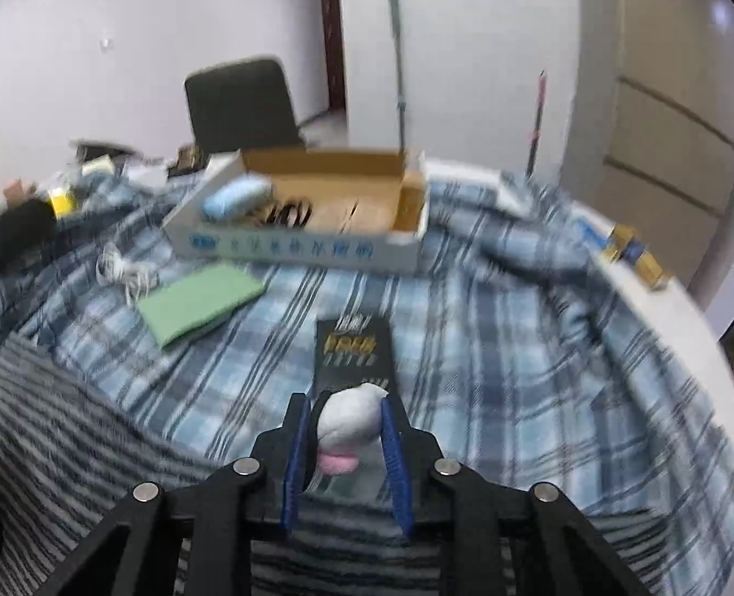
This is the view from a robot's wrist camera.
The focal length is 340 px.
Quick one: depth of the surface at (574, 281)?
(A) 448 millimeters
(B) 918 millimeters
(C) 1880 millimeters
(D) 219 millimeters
D
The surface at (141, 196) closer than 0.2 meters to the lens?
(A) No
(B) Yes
A
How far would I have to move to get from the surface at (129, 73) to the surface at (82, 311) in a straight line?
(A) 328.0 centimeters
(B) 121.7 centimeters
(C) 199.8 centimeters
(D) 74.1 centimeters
C
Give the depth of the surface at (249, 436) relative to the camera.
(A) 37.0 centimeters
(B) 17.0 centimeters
B
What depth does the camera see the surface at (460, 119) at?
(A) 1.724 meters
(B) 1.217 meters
B
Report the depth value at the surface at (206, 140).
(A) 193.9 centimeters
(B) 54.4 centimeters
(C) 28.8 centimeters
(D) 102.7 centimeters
D
